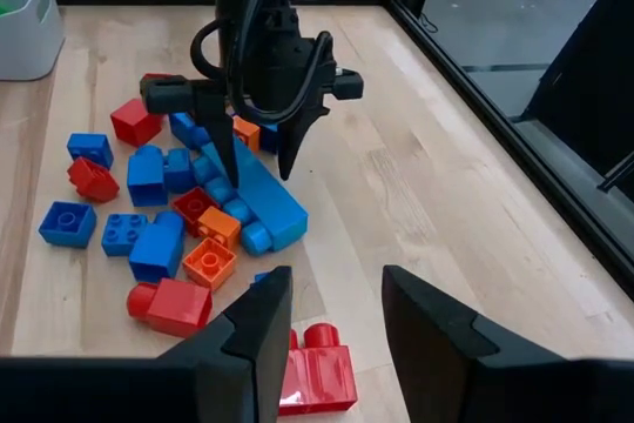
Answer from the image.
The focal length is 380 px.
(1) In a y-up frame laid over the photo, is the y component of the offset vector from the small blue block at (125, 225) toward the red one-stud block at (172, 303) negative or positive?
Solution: Negative
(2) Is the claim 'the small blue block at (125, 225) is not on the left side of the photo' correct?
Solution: No
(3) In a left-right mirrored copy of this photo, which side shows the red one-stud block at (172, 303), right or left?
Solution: Right
